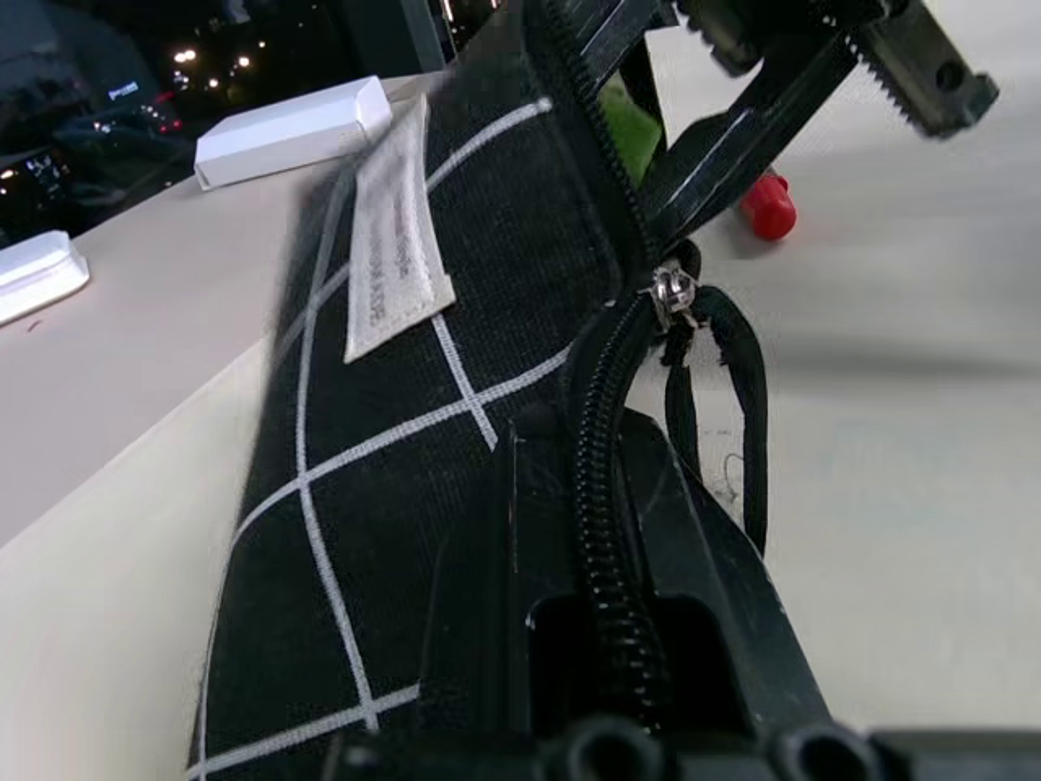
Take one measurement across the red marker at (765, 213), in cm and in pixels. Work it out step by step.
Physical size ≈ 1.8 cm
Opposite edges: (752, 227), (787, 192)
Size in the image = sqrt((787 - 752)^2 + (227 - 192)^2) = 49 px
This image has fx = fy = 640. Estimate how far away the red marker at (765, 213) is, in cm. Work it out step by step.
Depth = focal length * physical size / size in the image = 640 * 1.8 / 49 = 23.5 cm
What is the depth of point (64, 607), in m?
0.186
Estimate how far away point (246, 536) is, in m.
0.127
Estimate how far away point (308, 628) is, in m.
0.112
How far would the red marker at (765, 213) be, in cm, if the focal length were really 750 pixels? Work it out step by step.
Depth = focal length * physical size / size in the image = 750 * 1.8 / 49 = 27.6 cm
